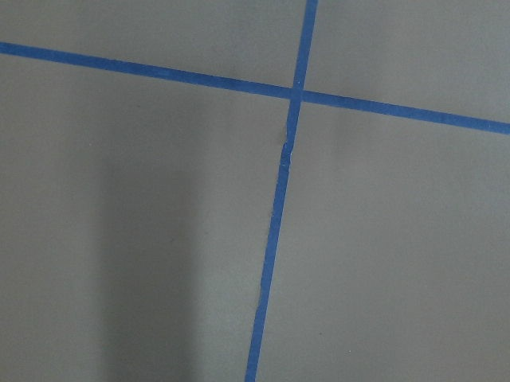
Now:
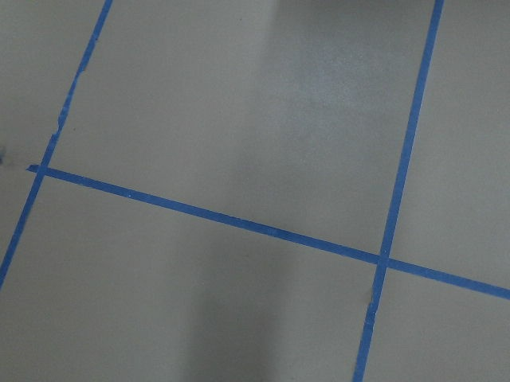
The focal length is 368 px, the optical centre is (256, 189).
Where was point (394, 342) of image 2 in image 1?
[312, 181]
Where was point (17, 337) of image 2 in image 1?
out of view
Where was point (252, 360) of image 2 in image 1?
[161, 220]
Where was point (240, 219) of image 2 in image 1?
[123, 62]
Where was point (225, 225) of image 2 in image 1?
[107, 72]
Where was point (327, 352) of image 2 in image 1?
[241, 200]
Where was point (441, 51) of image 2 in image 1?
out of view
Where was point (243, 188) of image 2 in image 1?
[121, 21]
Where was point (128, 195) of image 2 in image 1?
out of view
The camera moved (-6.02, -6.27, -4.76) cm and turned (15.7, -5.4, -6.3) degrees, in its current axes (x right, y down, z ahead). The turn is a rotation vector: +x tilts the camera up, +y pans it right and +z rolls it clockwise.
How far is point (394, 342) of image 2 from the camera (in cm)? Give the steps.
Match in image 1: (312, 181)
Lens distortion: small
Without the rotation = (312, 181) rotated by (-15.7, 5.4, 6.3) degrees = (346, 293)
Disparity in y = 293 - 342 = -49 px
Pixels from centre = 293 - 189 = 104 px
Depth = (focal length * move down - pixels from centre * move ahead) / disparity = (368 * (-6.27) - 104 * (-4.76)) / (-49) = (-2307.36 - (-495.04)) / (-49) = -1812.32 / (-49) = 37.0 cm
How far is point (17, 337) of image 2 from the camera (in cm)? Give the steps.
Match in image 1: out of view, so can't triangulate
Depth by eye: about 39.8 cm
